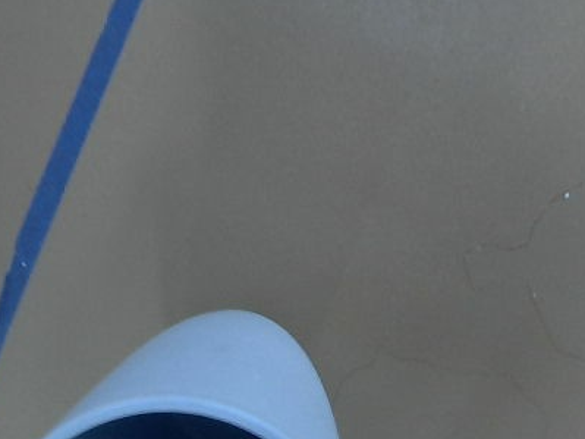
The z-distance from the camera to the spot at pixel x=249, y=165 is 25.0 cm.
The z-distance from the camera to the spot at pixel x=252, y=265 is 25.3 cm.
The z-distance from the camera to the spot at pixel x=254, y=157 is 25.0 cm.
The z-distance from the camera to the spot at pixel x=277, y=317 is 25.5 cm.
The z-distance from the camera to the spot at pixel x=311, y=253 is 25.3 cm.
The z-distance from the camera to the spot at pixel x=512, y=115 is 25.0 cm.
